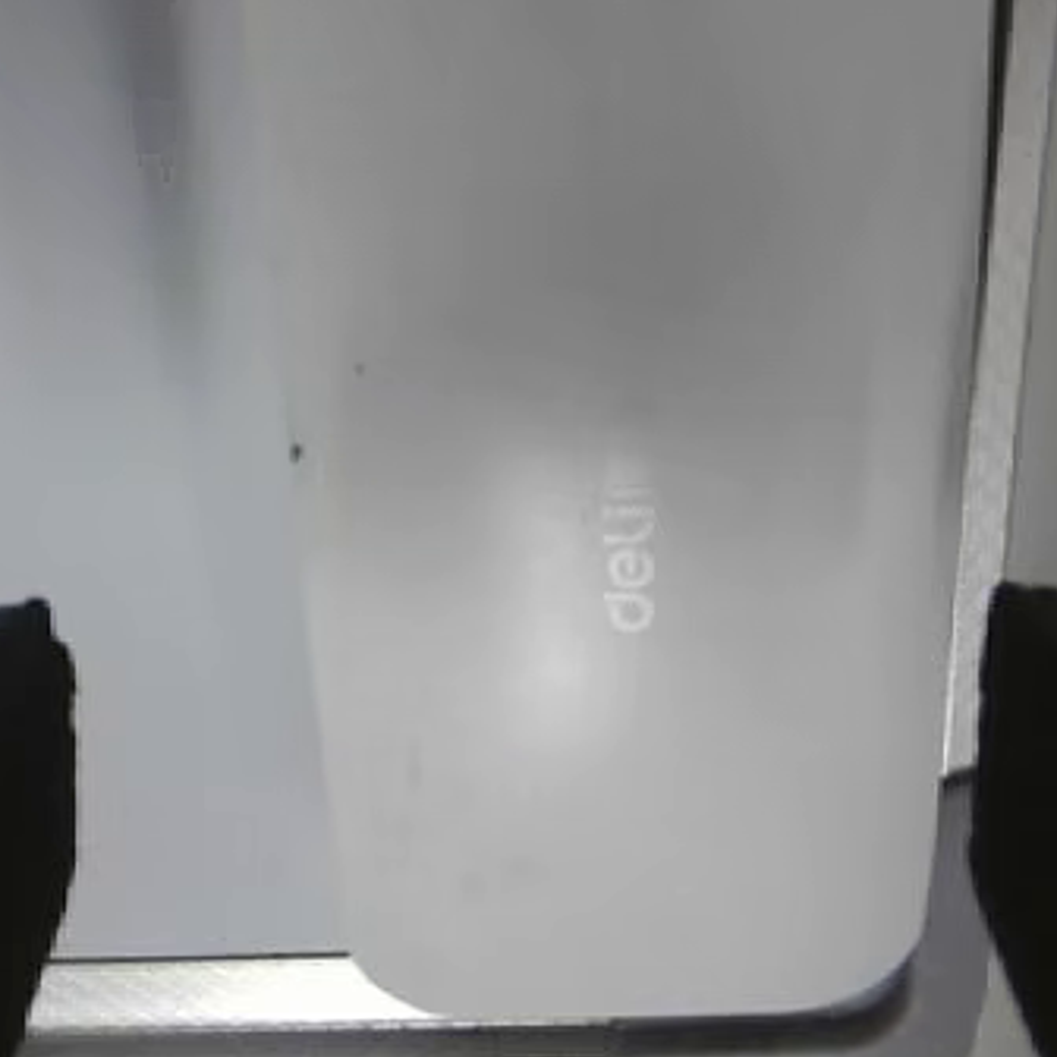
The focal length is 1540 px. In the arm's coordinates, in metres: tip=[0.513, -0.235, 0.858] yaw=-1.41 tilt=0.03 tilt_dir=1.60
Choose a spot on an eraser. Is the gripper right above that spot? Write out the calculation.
Eraser: at (624, 341)
Spot straight below the gripper: (522, 557)
Offset right in the image ≈ 0.008 m
Offset up in the image ≈ 0.021 m
Image right, in the arm's axes = (cos(yaw), sin(yaw)) = (cos(-1.41), sin(-1.41)) = (0.160, -0.987)
Image up, in the arm's axes = (-sin(yaw), cos(yaw)) = (0.987, 0.160)
Move = offset right × image right + offset up × image up = 0.008 × (0.160, -0.987) + 0.021 × (0.987, 0.160) = (0.022, -0.005) m
New position = tip + move = (0.513, -0.235) + (0.022, -0.005) = (0.535, -0.240) m
Length of the move = √(0.022² + (-0.005)²) = 0.023 m
Lined up (within 0.02 m)? 0.023 ≥ 0.02, so no
